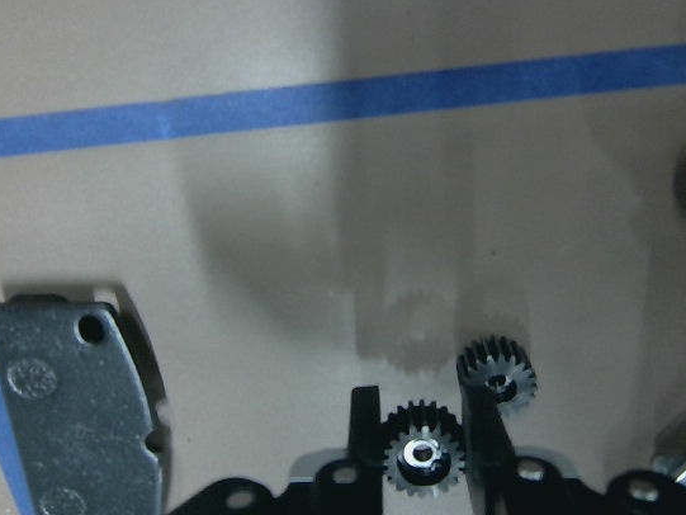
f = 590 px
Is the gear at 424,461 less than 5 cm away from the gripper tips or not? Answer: Yes.
